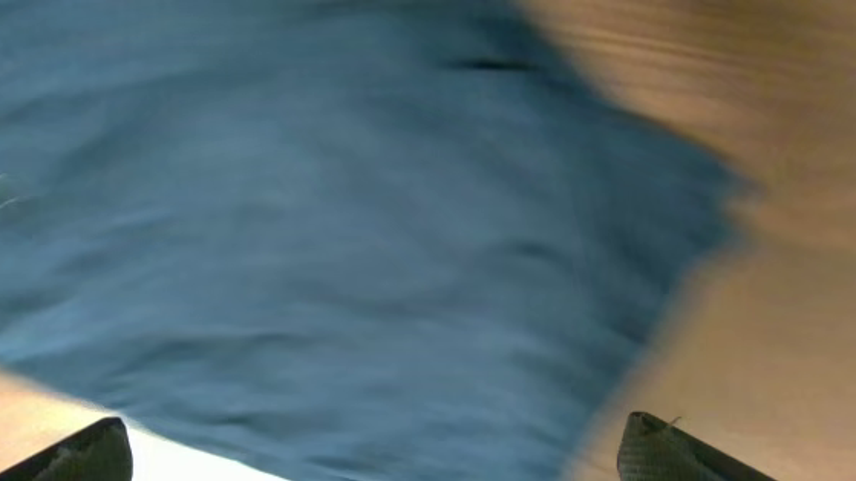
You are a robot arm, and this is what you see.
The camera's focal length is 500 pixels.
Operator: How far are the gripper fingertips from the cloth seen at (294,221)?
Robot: 21.2 cm
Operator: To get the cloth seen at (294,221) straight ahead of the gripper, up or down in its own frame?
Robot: down
